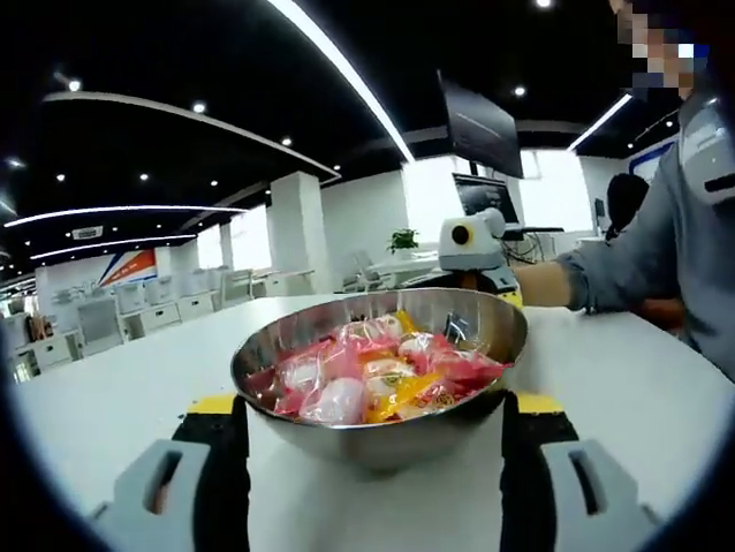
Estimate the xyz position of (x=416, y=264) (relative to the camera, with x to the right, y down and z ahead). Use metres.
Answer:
(0.438, -0.104, 2.151)

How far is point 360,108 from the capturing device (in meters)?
2.822

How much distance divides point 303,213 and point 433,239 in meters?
2.524

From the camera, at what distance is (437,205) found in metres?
4.530

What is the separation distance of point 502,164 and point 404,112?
285.9 cm

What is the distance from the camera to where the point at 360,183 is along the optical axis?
5102 mm

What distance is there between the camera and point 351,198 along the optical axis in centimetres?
519.8

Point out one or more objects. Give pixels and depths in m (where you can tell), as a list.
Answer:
- steel bowl [379,441]: 0.069 m
- grey sleeve [668,252]
- white table [101,391]

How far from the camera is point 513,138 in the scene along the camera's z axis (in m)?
0.913

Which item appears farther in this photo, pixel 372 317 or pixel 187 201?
pixel 187 201

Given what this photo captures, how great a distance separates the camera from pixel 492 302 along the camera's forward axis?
0.585ft

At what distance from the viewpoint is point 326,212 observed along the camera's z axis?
5435 millimetres

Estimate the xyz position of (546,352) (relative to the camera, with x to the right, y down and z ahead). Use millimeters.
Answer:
(221, 94, 229)

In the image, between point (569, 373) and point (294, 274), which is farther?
point (294, 274)

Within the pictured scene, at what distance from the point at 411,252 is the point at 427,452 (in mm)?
2862

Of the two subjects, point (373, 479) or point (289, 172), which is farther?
point (289, 172)

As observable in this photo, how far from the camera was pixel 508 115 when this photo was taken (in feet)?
2.931

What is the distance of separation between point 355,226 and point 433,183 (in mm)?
1898
